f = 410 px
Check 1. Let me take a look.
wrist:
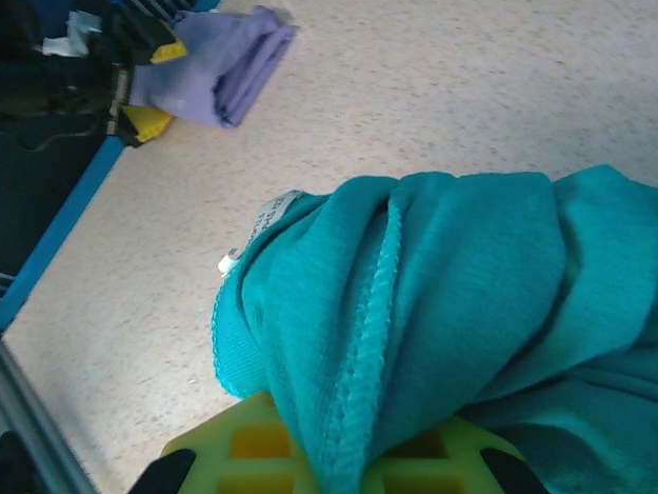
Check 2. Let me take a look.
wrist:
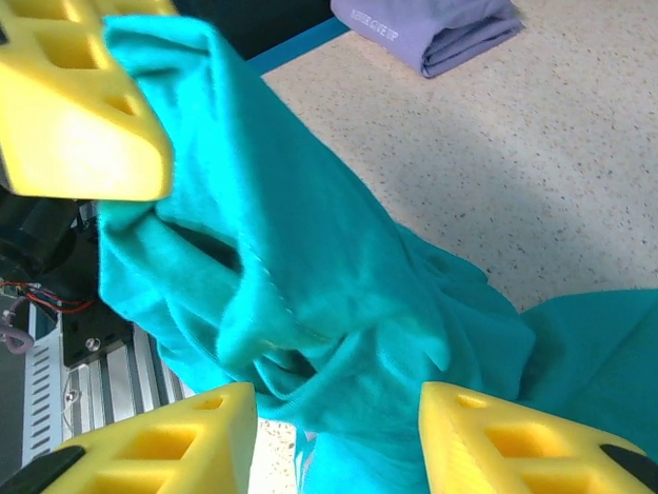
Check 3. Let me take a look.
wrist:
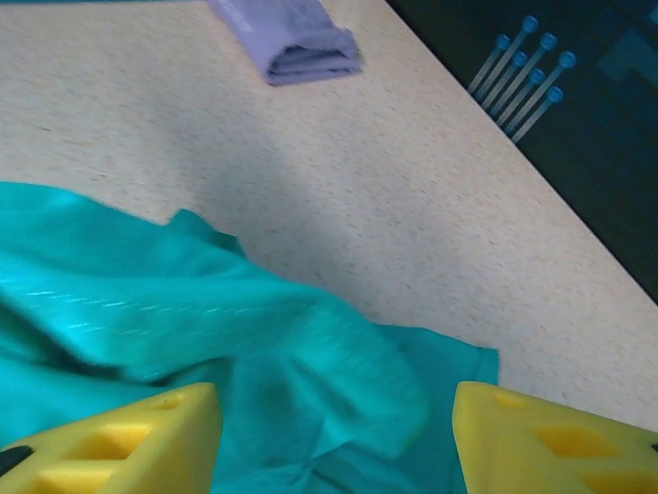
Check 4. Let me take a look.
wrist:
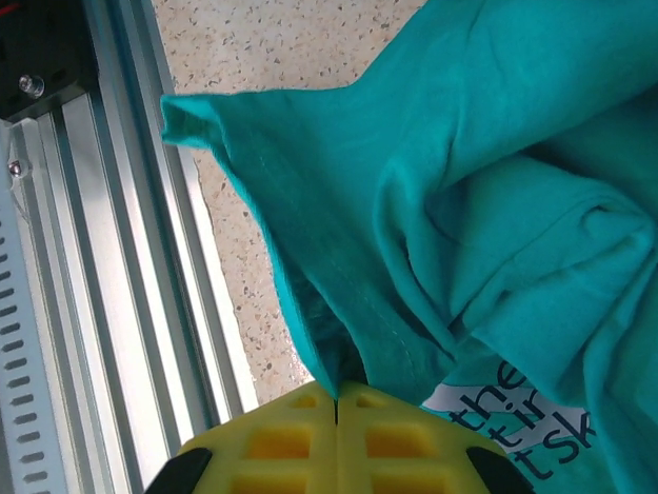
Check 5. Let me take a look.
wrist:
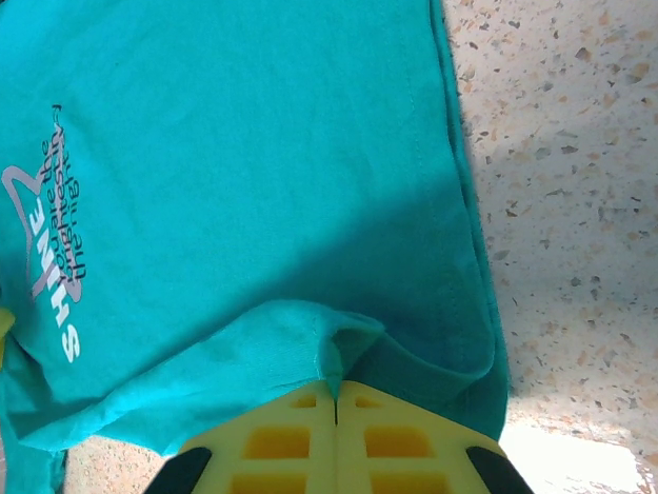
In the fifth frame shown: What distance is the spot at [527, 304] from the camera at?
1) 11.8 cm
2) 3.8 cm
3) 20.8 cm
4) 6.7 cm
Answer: 1
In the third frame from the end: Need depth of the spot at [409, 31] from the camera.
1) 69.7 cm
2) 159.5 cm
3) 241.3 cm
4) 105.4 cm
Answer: 1
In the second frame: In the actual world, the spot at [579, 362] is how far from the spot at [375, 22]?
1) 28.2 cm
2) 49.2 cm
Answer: 2
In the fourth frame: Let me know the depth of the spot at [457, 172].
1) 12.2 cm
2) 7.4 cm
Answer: 1
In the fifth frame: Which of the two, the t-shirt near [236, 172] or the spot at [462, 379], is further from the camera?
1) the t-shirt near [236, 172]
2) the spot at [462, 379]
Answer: 1
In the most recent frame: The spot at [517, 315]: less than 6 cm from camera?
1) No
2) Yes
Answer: 1
